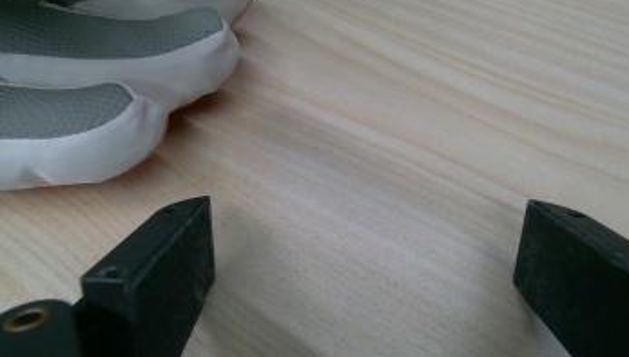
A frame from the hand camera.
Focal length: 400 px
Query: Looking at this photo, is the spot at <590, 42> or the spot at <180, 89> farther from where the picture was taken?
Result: the spot at <590, 42>
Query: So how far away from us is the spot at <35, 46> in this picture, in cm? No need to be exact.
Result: around 11 cm
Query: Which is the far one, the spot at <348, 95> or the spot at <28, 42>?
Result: the spot at <348, 95>
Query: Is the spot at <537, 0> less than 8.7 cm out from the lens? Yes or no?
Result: no
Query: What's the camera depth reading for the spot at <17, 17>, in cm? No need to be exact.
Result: around 11 cm
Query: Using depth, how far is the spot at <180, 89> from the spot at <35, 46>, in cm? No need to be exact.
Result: around 4 cm
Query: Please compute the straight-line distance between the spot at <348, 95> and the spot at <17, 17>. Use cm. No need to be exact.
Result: around 10 cm
